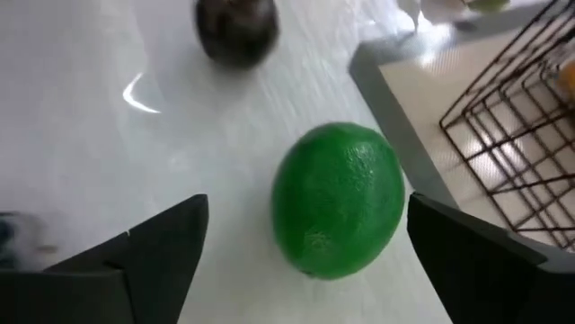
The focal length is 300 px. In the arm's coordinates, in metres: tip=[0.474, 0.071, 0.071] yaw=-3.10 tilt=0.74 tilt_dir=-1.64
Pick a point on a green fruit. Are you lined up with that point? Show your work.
Green fruit: pixel (338, 200)
Spot straight below the gripper: (307, 220)
Error right in the picture ≈ 0.012 m
Error up in the picture ≈ 0.007 m
Picture right, in the arm's axes = (cos(yaw), sin(yaw)) = (cos(-3.10), sin(-3.10)) = (-0.999, -0.042)
Picture up, in the arm's axes = (-sin(yaw), cos(yaw)) = (0.042, -0.999)
Move = error right * picture right + error up * picture up = 0.012 * (-0.999, -0.042) + 0.007 * (0.042, -0.999) = (-0.012, -0.007) m
New position = tip + move = (0.474, 0.071) + (-0.012, -0.007) = (0.462, 0.064) m
Distance to move = sqrt((-0.012)^2 + (-0.007)^2) = 0.014 m
Lined up (within 0.02 m)? 0.014 < 0.02, so yes
